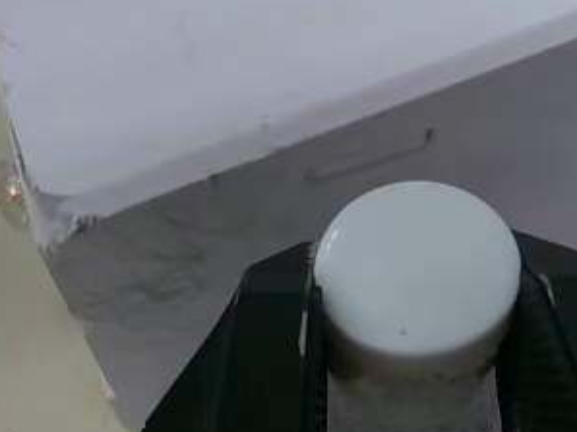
Is it left or right that the white cap seen at (419, 260) needs to move in order to be horizontally centred in the image?

Left.

I'm curious, is the white cap seen at (419, 260) wider than 4 cm? Answer yes or no.

No.

